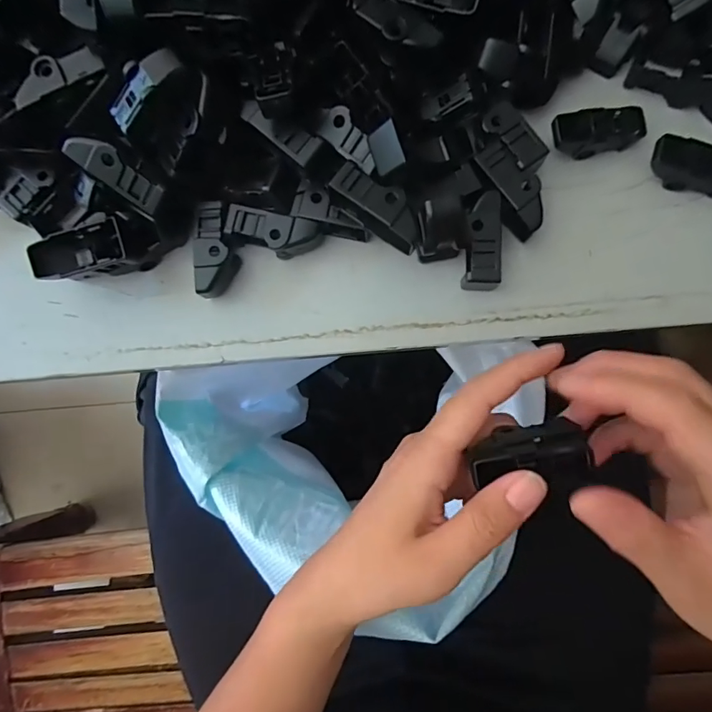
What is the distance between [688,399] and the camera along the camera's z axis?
0.168m

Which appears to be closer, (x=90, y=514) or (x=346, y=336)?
(x=346, y=336)

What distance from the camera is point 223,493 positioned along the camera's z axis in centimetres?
34.4

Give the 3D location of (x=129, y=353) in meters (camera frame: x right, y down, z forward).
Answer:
(-0.127, -0.001, 0.261)

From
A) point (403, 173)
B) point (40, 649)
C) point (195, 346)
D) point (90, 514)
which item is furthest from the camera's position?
point (90, 514)

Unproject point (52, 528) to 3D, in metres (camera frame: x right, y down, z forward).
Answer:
(-0.476, 0.270, 0.730)

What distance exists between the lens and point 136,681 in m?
0.502

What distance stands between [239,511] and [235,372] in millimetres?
140

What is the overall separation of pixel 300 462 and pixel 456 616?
0.193 metres

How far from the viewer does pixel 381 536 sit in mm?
196

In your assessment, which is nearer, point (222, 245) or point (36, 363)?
point (222, 245)

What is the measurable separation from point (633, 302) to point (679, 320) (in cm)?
2.4

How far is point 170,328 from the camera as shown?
0.262m

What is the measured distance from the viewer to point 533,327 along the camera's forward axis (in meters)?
0.248

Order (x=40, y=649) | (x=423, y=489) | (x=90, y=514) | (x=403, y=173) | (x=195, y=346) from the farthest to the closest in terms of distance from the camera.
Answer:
(x=90, y=514) > (x=40, y=649) > (x=195, y=346) > (x=403, y=173) > (x=423, y=489)

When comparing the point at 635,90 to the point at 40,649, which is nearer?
the point at 635,90

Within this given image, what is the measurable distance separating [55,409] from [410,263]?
795 mm

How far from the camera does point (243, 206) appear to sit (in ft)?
0.793

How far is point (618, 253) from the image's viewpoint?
249mm

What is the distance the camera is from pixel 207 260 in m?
0.241

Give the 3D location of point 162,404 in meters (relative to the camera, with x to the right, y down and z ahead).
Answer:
(-0.148, 0.037, 0.356)

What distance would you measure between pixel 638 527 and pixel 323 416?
426mm

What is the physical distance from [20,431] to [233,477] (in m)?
0.707
